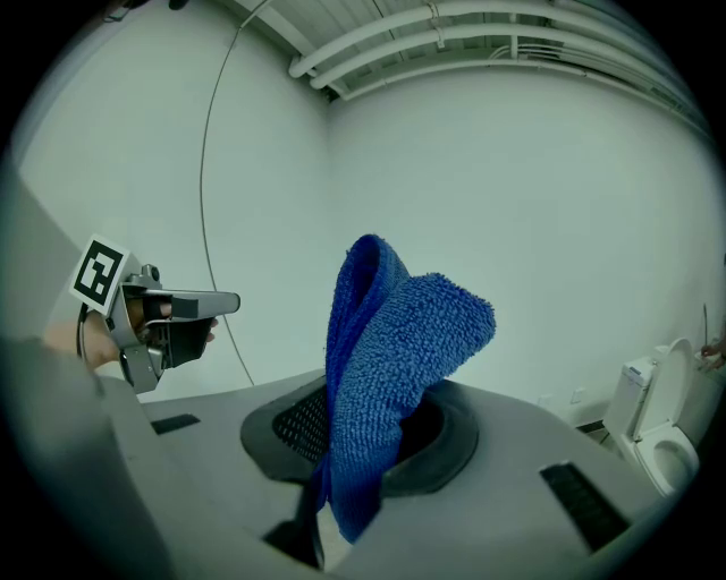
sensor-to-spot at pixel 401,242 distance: 926 mm
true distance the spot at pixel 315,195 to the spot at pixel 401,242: 589 mm
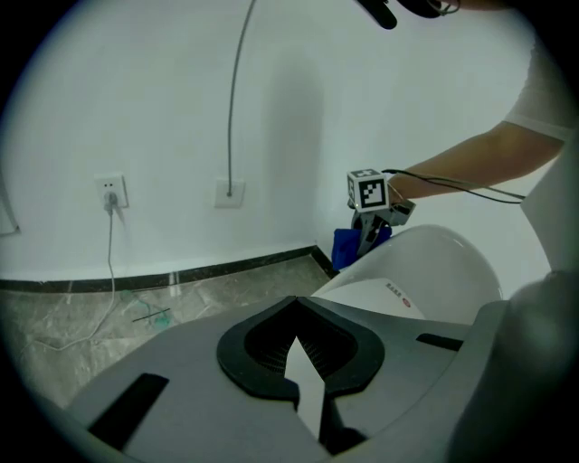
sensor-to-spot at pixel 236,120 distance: 271 mm
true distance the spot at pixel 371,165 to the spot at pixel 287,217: 498 mm
